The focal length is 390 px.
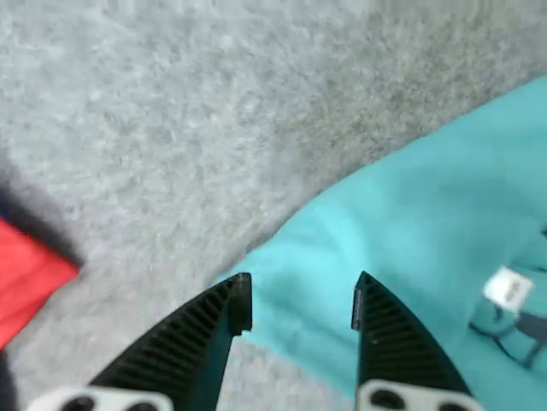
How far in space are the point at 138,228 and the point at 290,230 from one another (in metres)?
0.065

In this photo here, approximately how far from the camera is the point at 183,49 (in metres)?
0.142

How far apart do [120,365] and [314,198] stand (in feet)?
0.326

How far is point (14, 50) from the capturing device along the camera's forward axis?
0.144 m

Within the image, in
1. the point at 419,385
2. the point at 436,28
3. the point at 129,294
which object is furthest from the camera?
the point at 129,294

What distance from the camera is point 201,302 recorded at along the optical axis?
0.362 ft

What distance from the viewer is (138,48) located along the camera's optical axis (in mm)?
142

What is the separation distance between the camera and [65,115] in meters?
0.152

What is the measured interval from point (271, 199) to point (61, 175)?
8.7 cm

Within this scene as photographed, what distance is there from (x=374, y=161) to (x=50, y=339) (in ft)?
0.574

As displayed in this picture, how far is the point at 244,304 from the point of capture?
0.395ft

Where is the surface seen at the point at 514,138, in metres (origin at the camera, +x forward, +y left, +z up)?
(0.145, -0.092, 0.023)

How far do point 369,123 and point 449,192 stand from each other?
41 millimetres

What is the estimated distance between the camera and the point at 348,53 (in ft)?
0.460

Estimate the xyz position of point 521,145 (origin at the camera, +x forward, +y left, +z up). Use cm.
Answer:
(14.5, -9.5, 2.1)

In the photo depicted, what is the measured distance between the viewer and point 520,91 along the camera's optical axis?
0.142 meters

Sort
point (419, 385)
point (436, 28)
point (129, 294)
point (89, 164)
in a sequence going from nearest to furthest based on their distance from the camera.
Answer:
1. point (419, 385)
2. point (436, 28)
3. point (89, 164)
4. point (129, 294)

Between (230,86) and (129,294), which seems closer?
(230,86)

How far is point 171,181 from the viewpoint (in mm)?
160

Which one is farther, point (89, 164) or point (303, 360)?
point (303, 360)

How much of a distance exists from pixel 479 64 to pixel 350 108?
0.047 meters

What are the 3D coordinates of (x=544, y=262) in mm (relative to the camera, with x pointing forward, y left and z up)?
(161, -115, -25)
